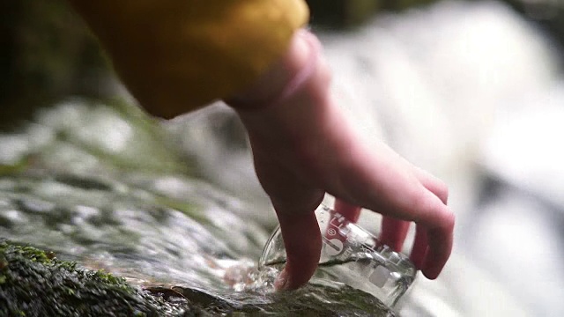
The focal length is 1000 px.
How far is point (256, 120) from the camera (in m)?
0.381
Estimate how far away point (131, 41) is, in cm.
35.7
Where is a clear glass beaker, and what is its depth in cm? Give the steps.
Location: (351, 257)
Endpoints: (273, 232), (414, 278)
Apparent size = sqrt((414 - 273)^2 + (278 - 232)^2) = 148 px
Physical size: about 7.5 cm
Distance = focal length * physical size / apparent size = 1000 * 7.5 / 148 = 50.7 cm
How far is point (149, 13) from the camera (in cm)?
35.2
